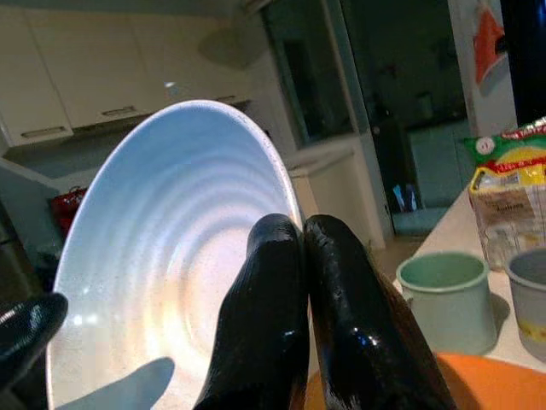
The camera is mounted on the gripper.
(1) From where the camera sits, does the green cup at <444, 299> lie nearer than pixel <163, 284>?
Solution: Nope.
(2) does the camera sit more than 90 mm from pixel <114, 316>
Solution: Yep.
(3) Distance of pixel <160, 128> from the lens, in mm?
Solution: Approx. 161 mm.
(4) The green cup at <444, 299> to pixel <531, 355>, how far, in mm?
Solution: Approx. 84 mm.
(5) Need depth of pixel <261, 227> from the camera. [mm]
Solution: Approx. 87 mm.
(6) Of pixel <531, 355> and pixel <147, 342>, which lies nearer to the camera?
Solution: Pixel <147, 342>.
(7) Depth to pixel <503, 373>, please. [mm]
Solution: Approx. 225 mm.
